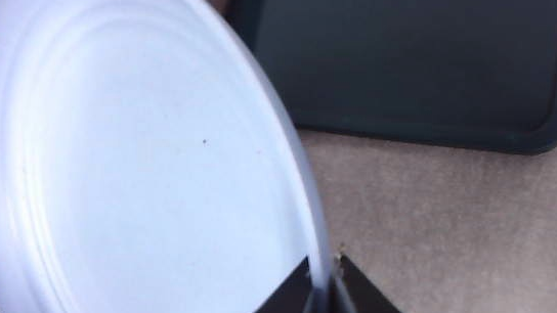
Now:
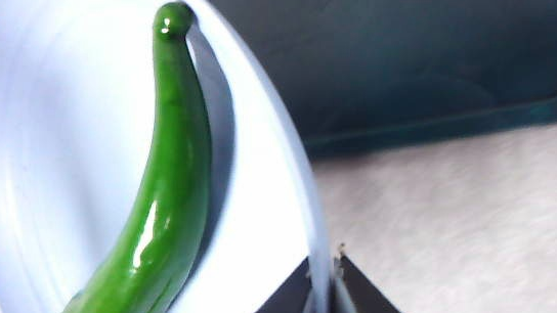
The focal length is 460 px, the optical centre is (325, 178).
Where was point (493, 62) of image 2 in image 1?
[489, 100]
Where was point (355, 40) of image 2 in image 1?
[395, 55]
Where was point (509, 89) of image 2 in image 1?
[495, 121]
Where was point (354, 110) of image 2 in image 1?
[377, 103]
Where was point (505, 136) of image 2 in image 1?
[482, 152]
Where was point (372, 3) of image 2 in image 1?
[416, 34]
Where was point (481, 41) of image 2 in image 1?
[486, 84]
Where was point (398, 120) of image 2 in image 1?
[409, 119]
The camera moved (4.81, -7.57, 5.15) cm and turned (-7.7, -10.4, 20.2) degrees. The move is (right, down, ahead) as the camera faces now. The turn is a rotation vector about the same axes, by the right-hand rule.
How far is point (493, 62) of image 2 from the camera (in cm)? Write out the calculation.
Match in image 1: (489, 100)
Lens distortion: small
Without the rotation = (489, 100) rotated by (7.7, 10.4, -20.2) degrees = (544, -49)
Parallax in y = -49 - 62 = -111 px
Pixels from centre = -49 - 178 = -227 px
Depth = (focal length × move down - pixels from centre × move ahead) / parallax = (460 × (-7.57) - (-227) × 5.15) / (-111) = (-3482.2 - (-1169.05)) / (-111) = -2313.15 / (-111) = 20.8 cm
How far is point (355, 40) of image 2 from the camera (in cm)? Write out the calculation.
Match in image 1: (395, 55)
Lens distortion: small
Without the rotation = (395, 55) rotated by (7.7, 10.4, -20.2) degrees = (424, -53)
Parallax in y = -53 - 40 = -93 px
Pixels from centre = -53 - 178 = -231 px
Depth = (focal length × move down - pixels from centre × move ahead) / parallax = (460 × (-7.57) - (-231) × 5.15) / (-93) = (-3482.2 - (-1189.65)) / (-93) = -2292.55 / (-93) = 24.7 cm
